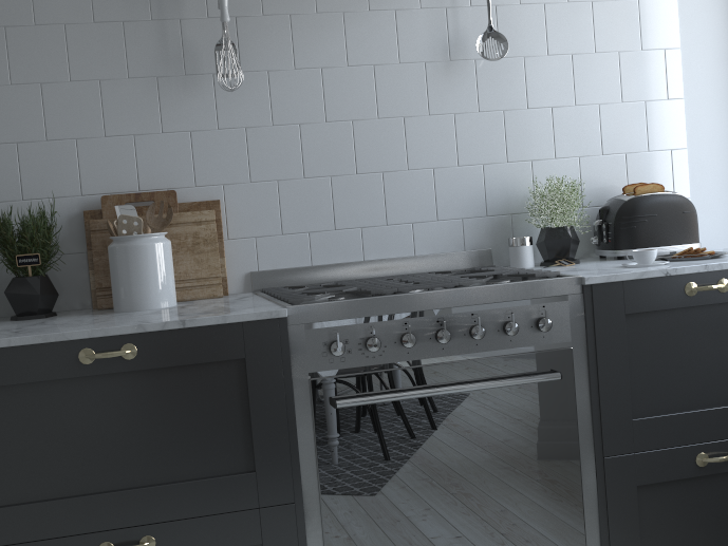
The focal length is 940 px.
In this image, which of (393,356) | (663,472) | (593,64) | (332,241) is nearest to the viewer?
(393,356)

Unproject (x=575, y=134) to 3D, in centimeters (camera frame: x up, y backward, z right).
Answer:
(45, -309, 69)

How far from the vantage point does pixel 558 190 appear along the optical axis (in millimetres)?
2868

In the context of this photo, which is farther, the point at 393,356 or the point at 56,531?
the point at 393,356

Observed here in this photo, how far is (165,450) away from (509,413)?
34.3 inches

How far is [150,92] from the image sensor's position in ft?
9.01

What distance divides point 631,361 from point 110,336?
1337 millimetres

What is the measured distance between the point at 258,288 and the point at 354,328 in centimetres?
61

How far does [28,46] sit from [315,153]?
35.3 inches

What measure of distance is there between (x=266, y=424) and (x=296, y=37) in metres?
1.24

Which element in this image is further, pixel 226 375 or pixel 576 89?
pixel 576 89

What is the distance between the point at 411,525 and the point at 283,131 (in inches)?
48.3

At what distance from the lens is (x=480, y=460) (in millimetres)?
2399

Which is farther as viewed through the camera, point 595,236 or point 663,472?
point 595,236

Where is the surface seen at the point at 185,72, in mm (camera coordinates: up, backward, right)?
(599, -2769, -533)

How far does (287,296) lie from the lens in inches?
96.5

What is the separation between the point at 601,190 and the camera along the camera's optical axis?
10.3 feet

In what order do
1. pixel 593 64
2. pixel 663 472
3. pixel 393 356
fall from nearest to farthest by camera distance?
1. pixel 393 356
2. pixel 663 472
3. pixel 593 64

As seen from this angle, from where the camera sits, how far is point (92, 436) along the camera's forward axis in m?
2.16

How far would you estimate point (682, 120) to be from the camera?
319 centimetres

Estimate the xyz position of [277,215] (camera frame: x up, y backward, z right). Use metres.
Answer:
(0.17, -2.86, -0.27)

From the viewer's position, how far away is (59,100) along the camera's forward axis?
2.68 m

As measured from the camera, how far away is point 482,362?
2.39 meters
